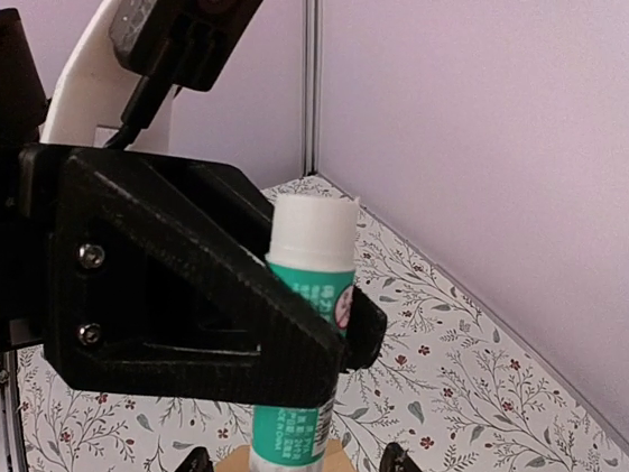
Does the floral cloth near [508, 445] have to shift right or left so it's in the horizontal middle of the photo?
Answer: left
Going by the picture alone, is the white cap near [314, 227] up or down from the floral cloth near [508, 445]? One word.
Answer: up
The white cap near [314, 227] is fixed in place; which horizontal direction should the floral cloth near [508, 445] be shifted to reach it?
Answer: left
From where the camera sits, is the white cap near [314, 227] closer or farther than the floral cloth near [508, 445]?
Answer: closer
